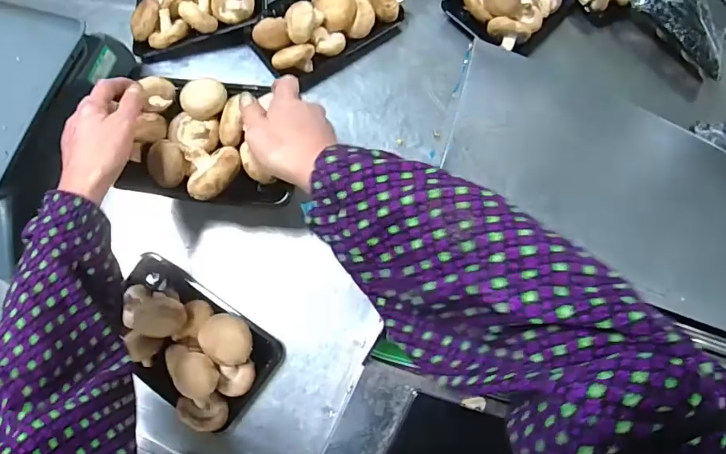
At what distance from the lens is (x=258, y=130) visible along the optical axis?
15.23 inches

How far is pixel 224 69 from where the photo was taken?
1.971 feet

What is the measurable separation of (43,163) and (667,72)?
903 millimetres

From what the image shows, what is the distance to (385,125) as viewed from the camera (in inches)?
23.04

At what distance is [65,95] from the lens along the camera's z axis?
494 millimetres

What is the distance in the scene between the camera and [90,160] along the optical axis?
356 millimetres

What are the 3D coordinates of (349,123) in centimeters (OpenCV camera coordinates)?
(-1.5, -12.5, 59.0)

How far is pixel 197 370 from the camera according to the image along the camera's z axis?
17.52 inches

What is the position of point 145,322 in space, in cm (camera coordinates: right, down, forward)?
(-21.4, 10.1, 45.5)

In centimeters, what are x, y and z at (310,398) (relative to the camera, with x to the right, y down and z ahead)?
(-5.0, 18.9, 51.5)

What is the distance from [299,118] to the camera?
15.36 inches

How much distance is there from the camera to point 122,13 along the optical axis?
2.163 feet

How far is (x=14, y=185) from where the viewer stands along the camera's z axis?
1.465ft
